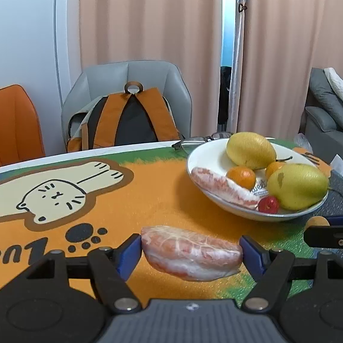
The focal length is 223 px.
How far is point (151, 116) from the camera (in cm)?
65.5
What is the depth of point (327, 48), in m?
1.523
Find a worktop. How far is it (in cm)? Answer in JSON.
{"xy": [149, 202], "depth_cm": 29.7}
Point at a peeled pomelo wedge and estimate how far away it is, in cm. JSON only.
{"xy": [191, 255], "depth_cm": 12.8}
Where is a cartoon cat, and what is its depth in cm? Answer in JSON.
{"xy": [44, 193], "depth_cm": 30.0}
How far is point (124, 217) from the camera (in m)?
0.270
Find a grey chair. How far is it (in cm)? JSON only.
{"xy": [154, 75], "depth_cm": 72.9}
